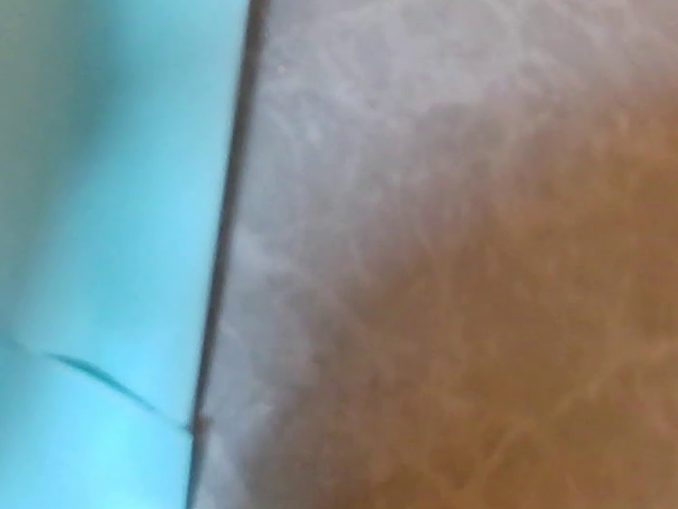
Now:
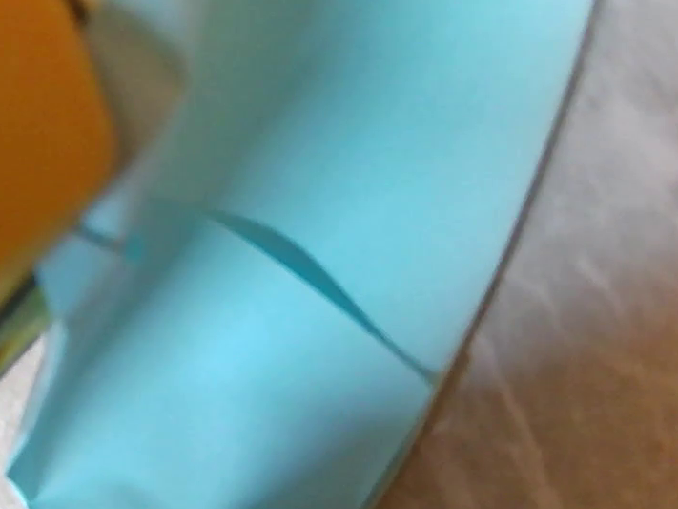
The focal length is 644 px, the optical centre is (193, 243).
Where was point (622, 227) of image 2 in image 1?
[239, 301]
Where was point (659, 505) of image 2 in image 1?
[291, 471]
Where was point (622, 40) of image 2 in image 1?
[237, 188]
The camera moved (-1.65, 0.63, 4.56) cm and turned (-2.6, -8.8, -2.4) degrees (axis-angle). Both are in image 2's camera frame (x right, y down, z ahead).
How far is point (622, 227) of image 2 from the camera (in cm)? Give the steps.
Same point in image 1: (239, 301)
Lens distortion: too large to triangulate
Depth ≈ 4.6 cm
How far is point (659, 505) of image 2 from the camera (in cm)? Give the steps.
Same point in image 1: (291, 471)
Lens distortion: too large to triangulate
Depth ≈ 4.3 cm
